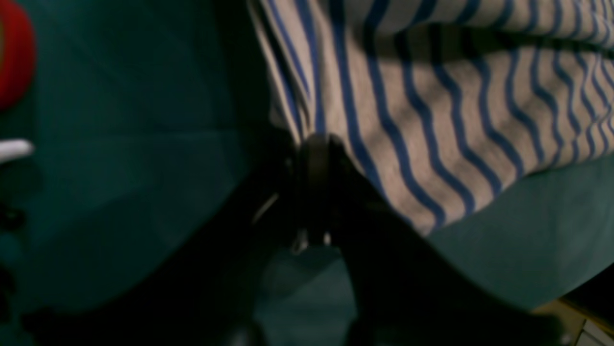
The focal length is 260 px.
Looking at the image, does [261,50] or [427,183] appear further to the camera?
[427,183]

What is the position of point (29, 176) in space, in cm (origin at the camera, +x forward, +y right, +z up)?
(9.7, -10.8, 0.0)

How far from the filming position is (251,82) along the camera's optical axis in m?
0.112

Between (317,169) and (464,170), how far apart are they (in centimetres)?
10.0

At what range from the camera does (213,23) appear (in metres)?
0.103

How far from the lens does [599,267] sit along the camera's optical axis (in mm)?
234

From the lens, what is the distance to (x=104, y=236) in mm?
110

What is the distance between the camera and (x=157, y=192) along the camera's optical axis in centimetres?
11.2

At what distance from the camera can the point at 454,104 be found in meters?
0.139

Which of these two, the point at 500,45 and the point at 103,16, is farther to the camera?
the point at 500,45

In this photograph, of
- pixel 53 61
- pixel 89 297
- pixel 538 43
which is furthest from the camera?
pixel 538 43

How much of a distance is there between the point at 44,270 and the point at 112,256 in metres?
0.026

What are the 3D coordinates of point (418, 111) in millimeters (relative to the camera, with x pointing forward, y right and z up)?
(133, 54, 33)

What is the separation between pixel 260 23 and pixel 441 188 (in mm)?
122

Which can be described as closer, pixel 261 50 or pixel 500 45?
pixel 261 50

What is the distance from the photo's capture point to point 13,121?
9.2cm

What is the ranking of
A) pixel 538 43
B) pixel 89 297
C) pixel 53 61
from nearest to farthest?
pixel 53 61 → pixel 89 297 → pixel 538 43

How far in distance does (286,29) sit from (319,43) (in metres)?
0.015

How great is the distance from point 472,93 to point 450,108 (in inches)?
0.62

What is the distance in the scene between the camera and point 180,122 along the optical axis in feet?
0.355

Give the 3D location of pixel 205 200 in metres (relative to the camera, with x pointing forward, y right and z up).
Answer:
(0.119, -0.049, -0.011)

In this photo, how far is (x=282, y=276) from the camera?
0.459ft

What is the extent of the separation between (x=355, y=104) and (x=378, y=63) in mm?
22
